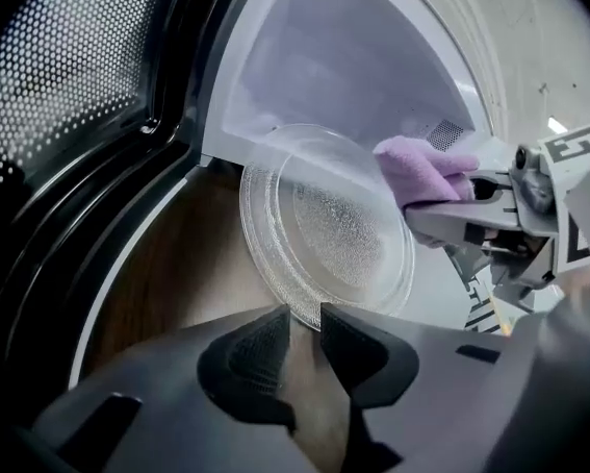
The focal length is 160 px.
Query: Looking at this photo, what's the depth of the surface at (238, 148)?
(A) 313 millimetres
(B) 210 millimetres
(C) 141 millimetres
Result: (C) 141 millimetres
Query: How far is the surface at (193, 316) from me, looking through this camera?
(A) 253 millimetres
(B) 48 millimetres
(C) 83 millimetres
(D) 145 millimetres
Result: (C) 83 millimetres
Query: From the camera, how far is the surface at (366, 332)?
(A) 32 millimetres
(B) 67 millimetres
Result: (B) 67 millimetres
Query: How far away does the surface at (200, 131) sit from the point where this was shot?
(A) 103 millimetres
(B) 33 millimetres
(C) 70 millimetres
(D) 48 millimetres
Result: (A) 103 millimetres
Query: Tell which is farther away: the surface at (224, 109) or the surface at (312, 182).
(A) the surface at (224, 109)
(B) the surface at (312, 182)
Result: (B) the surface at (312, 182)
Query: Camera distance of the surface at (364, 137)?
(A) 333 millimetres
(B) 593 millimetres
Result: (A) 333 millimetres
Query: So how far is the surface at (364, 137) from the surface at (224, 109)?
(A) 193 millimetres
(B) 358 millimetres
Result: (B) 358 millimetres
